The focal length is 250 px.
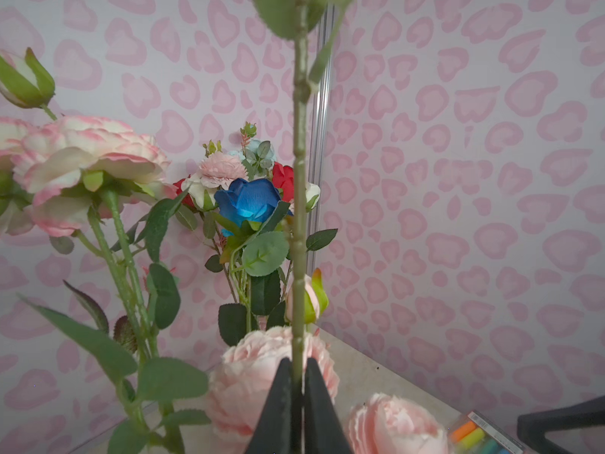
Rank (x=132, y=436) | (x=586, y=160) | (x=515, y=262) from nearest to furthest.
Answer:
(x=132, y=436) → (x=586, y=160) → (x=515, y=262)

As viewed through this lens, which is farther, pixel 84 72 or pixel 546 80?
pixel 546 80

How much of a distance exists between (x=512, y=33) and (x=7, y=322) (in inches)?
37.23

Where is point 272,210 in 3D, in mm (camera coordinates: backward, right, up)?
(-218, -26, 14)

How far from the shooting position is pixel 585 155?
0.446 m

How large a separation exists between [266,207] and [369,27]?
0.650m

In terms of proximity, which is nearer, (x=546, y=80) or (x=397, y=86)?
(x=546, y=80)

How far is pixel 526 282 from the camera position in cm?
51.6

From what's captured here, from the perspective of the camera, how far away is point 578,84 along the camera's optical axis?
17.34 inches

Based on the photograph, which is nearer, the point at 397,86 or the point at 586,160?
the point at 586,160

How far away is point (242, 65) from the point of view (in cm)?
55.7

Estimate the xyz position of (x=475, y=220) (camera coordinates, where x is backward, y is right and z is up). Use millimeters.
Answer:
(-556, 373, 13)

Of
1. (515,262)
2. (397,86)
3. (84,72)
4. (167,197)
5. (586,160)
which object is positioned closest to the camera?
(167,197)

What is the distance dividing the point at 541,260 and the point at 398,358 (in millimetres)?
399

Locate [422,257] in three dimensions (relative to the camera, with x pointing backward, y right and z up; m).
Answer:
(-0.636, 0.297, -0.070)

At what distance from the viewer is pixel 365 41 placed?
65.1 centimetres

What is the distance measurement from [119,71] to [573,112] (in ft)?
2.506

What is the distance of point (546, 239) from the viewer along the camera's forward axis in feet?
1.610

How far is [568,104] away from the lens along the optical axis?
45.0 centimetres

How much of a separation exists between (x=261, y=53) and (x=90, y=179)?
1.899 feet

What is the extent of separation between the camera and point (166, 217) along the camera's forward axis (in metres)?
0.144

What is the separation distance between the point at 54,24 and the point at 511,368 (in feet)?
3.201

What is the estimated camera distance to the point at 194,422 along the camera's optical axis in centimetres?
13.6
